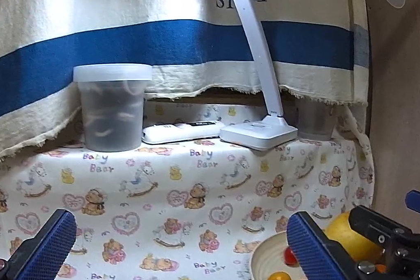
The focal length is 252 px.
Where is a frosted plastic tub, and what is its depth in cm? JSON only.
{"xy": [112, 107], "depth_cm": 29.4}
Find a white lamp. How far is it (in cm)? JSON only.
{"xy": [256, 131], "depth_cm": 34.5}
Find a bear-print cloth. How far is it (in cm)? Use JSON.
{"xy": [140, 218], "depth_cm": 31.1}
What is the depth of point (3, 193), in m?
0.255
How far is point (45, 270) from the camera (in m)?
0.076
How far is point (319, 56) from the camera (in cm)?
31.7
